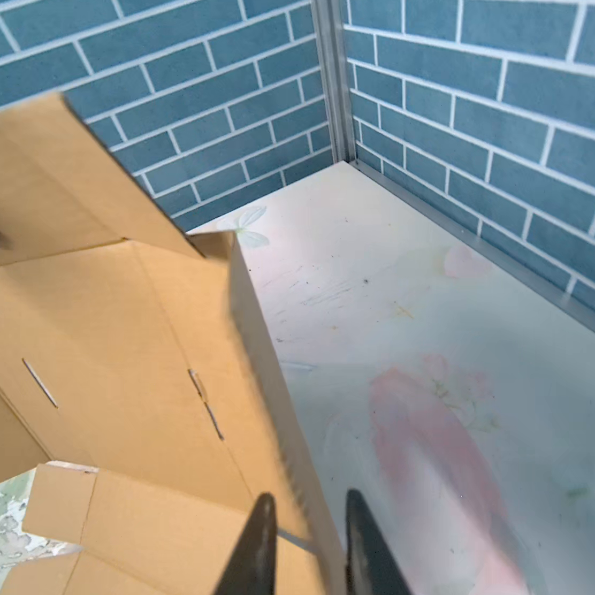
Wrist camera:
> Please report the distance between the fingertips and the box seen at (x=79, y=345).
approximately 13.6cm
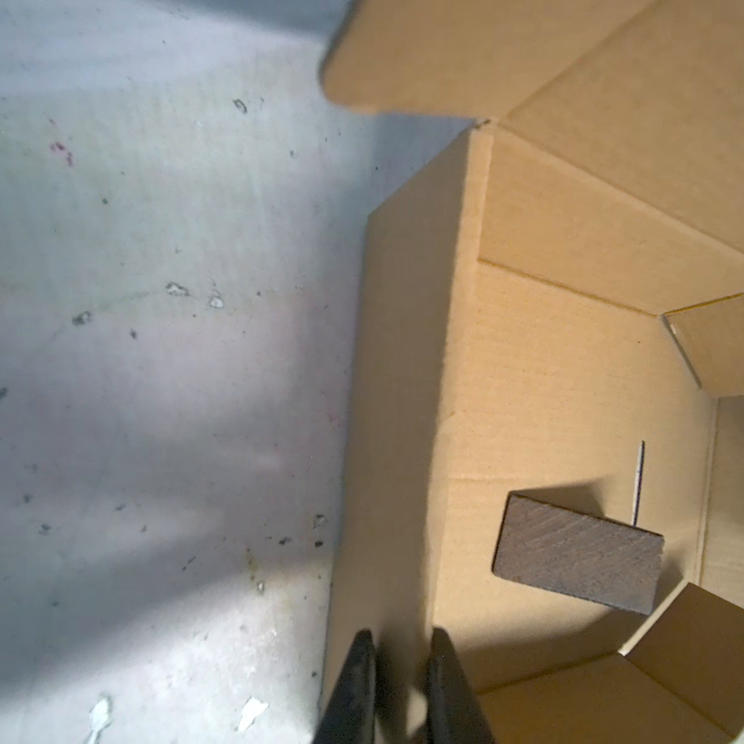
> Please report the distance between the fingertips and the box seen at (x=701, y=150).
approximately 11.3cm
